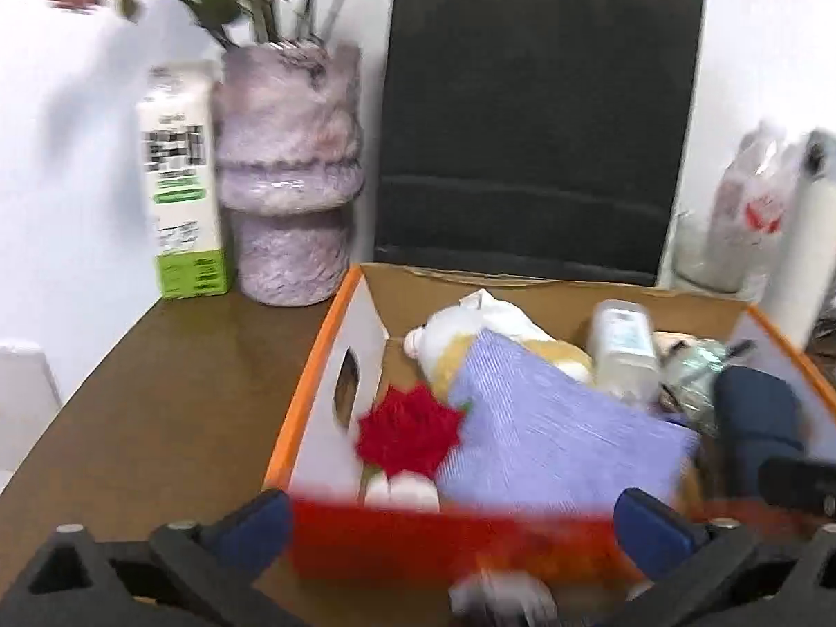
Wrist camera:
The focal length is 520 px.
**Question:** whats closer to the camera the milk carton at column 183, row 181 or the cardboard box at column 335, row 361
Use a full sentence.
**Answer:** Of the milk carton at column 183, row 181 and the cardboard box at column 335, row 361, the camera is closer to the cardboard box.

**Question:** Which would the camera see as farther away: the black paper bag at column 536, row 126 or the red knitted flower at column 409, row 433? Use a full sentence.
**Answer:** Of the pair the black paper bag at column 536, row 126 and the red knitted flower at column 409, row 433, the one farther out is the black paper bag.

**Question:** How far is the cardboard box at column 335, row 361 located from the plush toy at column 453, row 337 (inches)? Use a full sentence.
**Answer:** distance from the cardboard box at column 335, row 361 to the plush toy at column 453, row 337 is roughly 3.1 in

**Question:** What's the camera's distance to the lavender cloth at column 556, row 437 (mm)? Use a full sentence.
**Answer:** From where the picture was taken, the lavender cloth at column 556, row 437 is about 269 mm away.

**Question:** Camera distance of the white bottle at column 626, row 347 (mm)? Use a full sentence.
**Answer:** The camera is separated from the white bottle at column 626, row 347 by 310 mm.

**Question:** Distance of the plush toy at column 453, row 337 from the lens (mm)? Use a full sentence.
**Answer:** The distance from the camera to the plush toy at column 453, row 337 is 328 mm.

